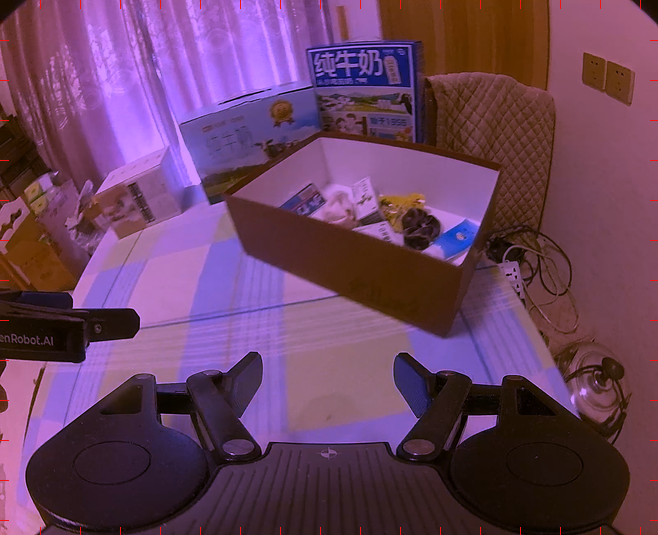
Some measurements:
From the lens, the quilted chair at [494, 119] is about 62 centimetres away.
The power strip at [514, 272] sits 68 centimetres from the camera.
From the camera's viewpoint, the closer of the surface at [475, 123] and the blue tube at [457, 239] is the blue tube at [457, 239].
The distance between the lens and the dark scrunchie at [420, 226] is 43 centimetres.
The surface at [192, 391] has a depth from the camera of 8 centimetres.
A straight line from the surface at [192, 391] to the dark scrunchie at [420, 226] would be 41 centimetres long.
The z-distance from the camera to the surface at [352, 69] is 50 centimetres.
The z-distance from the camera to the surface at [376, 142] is 49 centimetres.
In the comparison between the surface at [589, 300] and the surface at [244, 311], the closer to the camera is the surface at [244, 311].
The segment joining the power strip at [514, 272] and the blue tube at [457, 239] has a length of 37 centimetres.
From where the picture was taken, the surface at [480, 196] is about 44 centimetres away.
